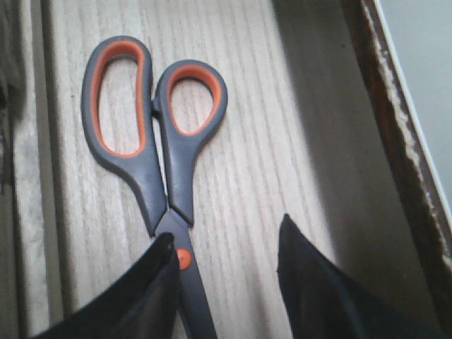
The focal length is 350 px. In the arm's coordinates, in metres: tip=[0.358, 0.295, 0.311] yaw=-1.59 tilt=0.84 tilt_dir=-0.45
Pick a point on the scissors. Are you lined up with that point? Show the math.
Scissors: pixel (165, 213)
Spot straight below the gripper: (182, 271)
Gap right in the image ≈ -0.010 m
Gap up in the image ≈ 0.027 m
Image right, in the arm's axes = (cos(yaw), sin(yaw)) = (cos(-1.59), sin(-1.59)) = (-0.019, -1.000)
Image up, in the arm's axes = (-sin(yaw), cos(yaw)) = (1.000, -0.019)
Move = gap right × image right + gap up × image up = -0.010 × (-0.019, -1.000) + 0.027 × (1.000, -0.019) = (0.027, 0.009) m
Target = tip + move = (0.358, 0.295) + (0.027, 0.009) = (0.385, 0.304) m
Length of the move = √(0.027² + 0.009²) = 0.028 m
Lined up (within 0.02 m)? 0.028 ≥ 0.02, so no
